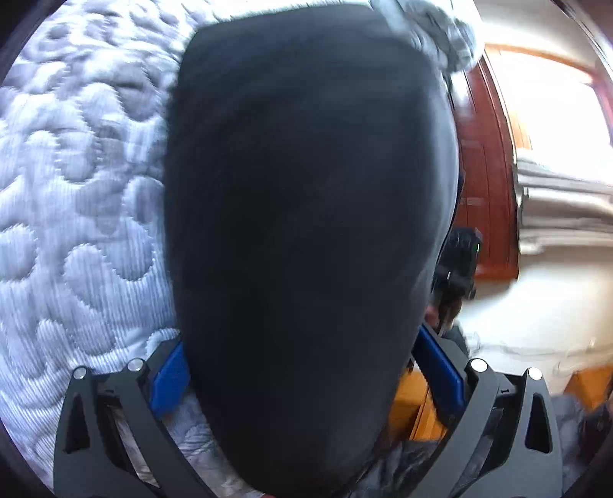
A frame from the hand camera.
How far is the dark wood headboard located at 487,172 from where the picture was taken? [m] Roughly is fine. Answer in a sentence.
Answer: The distance from the camera to the dark wood headboard located at 487,172 is 1.01 meters.
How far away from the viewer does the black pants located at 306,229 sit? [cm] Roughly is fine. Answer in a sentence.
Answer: The estimated depth of the black pants located at 306,229 from the camera is 7 centimeters.
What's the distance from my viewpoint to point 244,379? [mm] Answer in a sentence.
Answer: The estimated depth of point 244,379 from the camera is 86 millimeters.
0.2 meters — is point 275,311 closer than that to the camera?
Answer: yes
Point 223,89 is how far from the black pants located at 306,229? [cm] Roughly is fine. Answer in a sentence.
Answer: Going straight from the black pants located at 306,229 to point 223,89 covers 6 centimeters.
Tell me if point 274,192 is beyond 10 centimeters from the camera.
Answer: no
